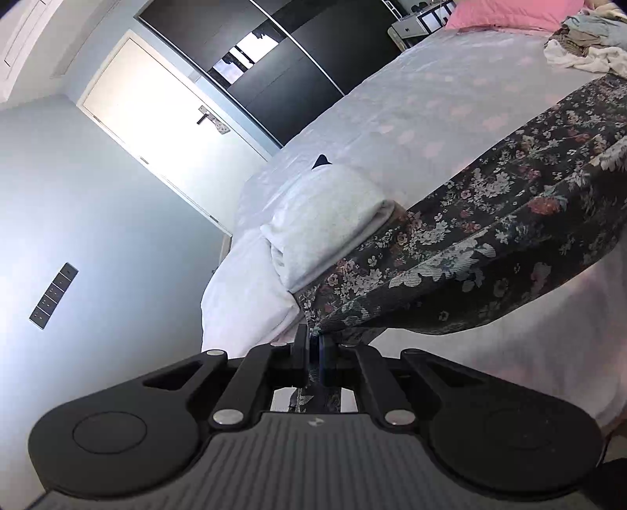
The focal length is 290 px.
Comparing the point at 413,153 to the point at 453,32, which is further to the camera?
the point at 453,32

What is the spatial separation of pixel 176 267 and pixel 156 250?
20.1 centimetres

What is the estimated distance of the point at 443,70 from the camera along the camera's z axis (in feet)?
2.75

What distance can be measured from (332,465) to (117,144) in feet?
9.92

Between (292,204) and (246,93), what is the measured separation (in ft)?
6.88

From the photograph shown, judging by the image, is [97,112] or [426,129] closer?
[426,129]

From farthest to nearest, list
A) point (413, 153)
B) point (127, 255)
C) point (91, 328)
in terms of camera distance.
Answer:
point (127, 255)
point (91, 328)
point (413, 153)

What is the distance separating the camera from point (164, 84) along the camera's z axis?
6.229 feet

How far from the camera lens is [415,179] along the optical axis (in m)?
0.58

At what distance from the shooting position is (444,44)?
3.331ft

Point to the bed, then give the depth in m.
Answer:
(411, 98), 0.861 m

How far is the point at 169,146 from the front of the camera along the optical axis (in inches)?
86.91

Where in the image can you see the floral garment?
(489, 220)

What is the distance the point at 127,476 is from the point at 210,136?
263.7 centimetres

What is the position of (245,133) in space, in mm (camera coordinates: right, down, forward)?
(-596, -1108, 2308)

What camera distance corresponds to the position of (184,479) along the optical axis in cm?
3.8

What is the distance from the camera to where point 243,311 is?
570 mm

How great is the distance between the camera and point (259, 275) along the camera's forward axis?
0.59 metres

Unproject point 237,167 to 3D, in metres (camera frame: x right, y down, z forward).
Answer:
(-0.689, -0.846, 2.464)
